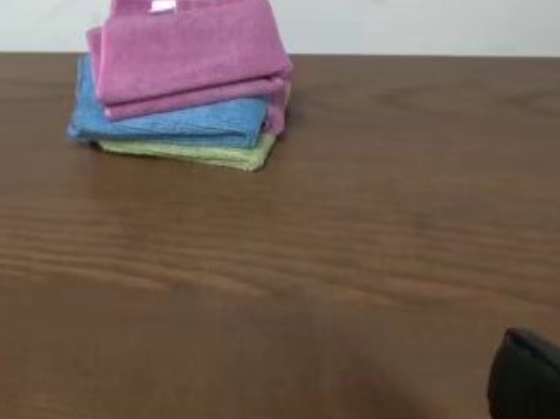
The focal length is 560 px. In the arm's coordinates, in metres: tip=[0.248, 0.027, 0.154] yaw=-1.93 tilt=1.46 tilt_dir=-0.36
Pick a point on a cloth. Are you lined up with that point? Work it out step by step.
Cloth: pixel (219, 125)
Going straight down, the gripper lands: below the image
Offset right in the image ≈ -0.012 m
Offset up in the image ≈ 0.296 m
Image right, in the arm's axes = (cos(yaw), sin(yaw)) = (cos(-1.93), sin(-1.93)) = (-0.352, -0.936)
Image up, in the arm's axes = (-sin(yaw), cos(yaw)) = (0.936, -0.352)
Move = offset right × image right + offset up × image up = -0.012 × (-0.352, -0.936) + 0.296 × (0.936, -0.352) = (0.281, -0.093) m
Goal = tip + move = (0.248, 0.027) + (0.281, -0.093) = (0.529, -0.066) m
Length of the move = √(0.281² + (-0.093)²) = 0.296 m
Lined up (within 0.02 m)? 0.296 ≥ 0.02, so no
